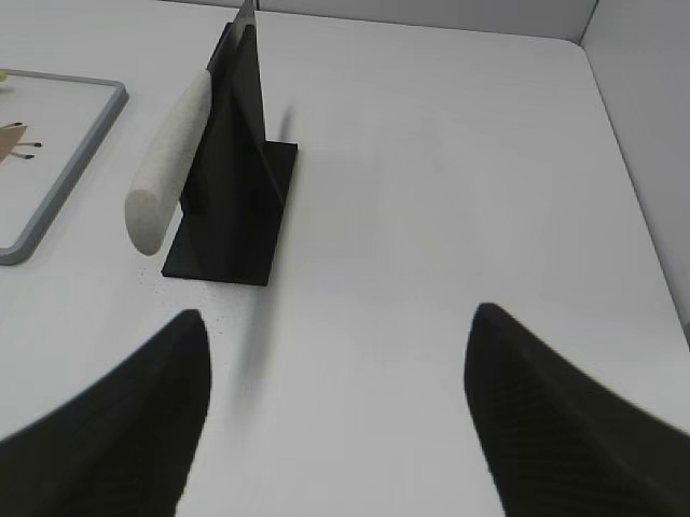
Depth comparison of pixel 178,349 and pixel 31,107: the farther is pixel 31,107.
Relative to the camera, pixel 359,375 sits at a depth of 14 inches.
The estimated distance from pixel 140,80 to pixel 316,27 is 8 inches.
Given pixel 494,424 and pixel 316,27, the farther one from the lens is pixel 316,27.
